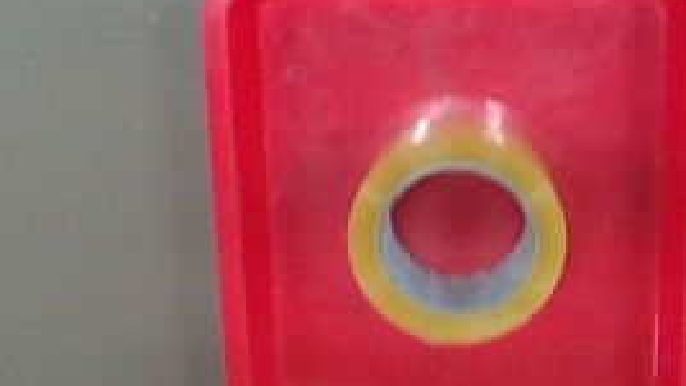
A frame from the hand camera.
[request] For the longest reach from an image edge to the tape, should the arm enter from the left or right edge?
[reply] left
[request] If each half of the frame held a separate inventory, which half's inventory, right or left, would contain the tape?
[reply] right
